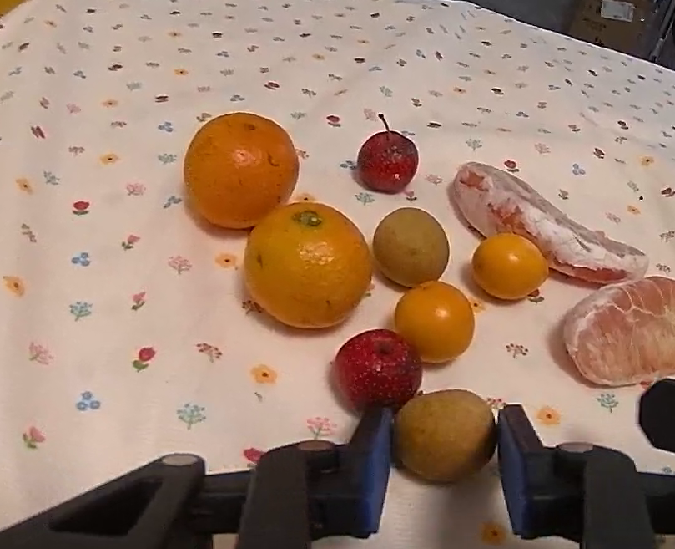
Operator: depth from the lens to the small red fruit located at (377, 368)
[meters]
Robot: Around 0.17 m.
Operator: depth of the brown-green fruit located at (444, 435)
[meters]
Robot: Around 0.15 m.
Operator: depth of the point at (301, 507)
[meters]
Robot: Around 0.08 m.
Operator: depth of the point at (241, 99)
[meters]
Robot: Around 0.29 m.
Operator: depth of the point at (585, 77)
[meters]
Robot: Around 0.41 m.
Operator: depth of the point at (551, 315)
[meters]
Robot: Around 0.22 m.
